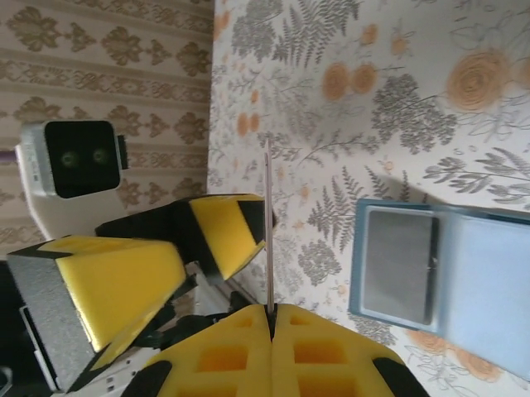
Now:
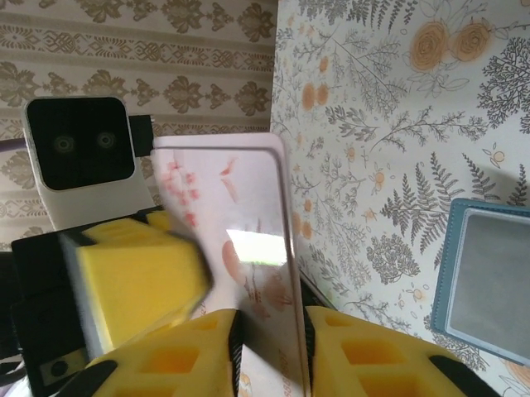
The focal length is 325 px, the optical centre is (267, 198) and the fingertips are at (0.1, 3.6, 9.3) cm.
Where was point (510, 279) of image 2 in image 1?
[402, 260]
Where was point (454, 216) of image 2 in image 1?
[359, 213]
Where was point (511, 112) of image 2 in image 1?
[394, 131]
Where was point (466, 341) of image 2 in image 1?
[376, 318]
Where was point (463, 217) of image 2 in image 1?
[365, 214]
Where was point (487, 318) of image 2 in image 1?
[389, 294]
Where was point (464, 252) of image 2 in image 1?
[369, 242]
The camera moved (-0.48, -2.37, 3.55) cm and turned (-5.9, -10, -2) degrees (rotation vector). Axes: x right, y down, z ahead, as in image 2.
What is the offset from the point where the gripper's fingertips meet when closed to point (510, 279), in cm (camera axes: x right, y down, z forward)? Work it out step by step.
In image 1: (402, 260)
Lens distortion: small
With the camera's turn undone = (402, 260) rotated by (5.9, 10, 2) degrees = (470, 236)
Shift in y = 236 - 279 = -43 px
Pixels from centre = 236 - 198 = 38 px
Depth = (focal length × move down - pixels from centre × move ahead) / shift = (325 × (-2.37) - 38 × 3.55) / (-43) = (-770.25 - 134.9) / (-43) = -905.15 / (-43) = 21.1 cm
Right of the camera ≈ 16.1 cm
Down from the camera ≈ 5.4 cm
Offset = (right, down, depth) - fingertips = (16.1, 5.4, 21.1) - (0.1, 3.6, 9.3) = (16.0, 1.8, 11.8) cm
Between the fingers? no
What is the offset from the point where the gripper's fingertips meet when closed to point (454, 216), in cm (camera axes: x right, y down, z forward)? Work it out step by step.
In image 1: (359, 213)
Lens distortion: small
With the camera's turn undone = (359, 213) rotated by (5.9, 10, 2) degrees = (424, 184)
Shift in y = 184 - 216 = -32 px
Pixels from centre = 184 - 198 = -14 px
Depth = (focal length × move down - pixels from centre × move ahead) / shift = (325 × (-2.37) - (-14) × 3.55) / (-32) = (-770.25 - (-49.7)) / (-32) = -720.55 / (-32) = 22.5 cm
Right of the camera ≈ 13.1 cm
Down from the camera ≈ 1.3 cm
Offset = (right, down, depth) - fingertips = (13.1, 1.3, 22.5) - (0.1, 3.6, 9.3) = (13.0, -2.3, 13.2) cm
Between the fingers? no
